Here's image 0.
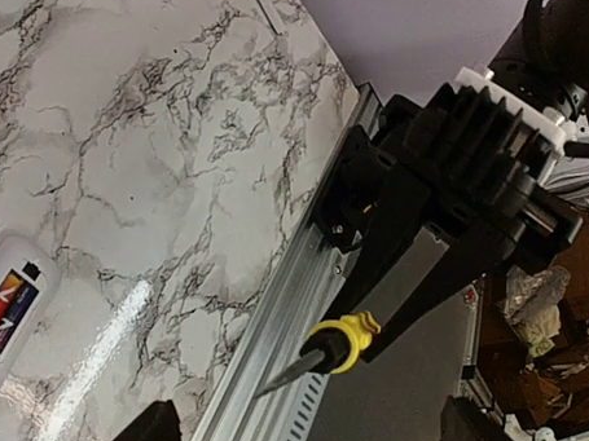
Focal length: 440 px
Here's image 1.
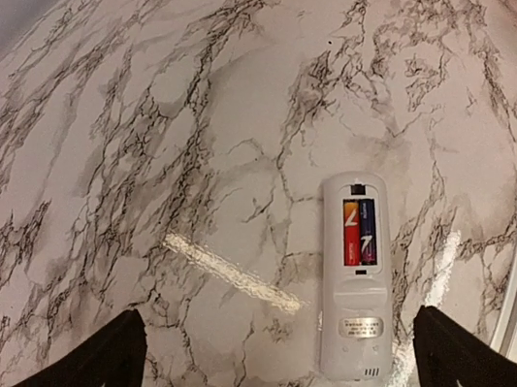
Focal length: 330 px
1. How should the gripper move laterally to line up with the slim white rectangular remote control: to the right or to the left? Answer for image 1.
right
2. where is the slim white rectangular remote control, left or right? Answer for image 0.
left
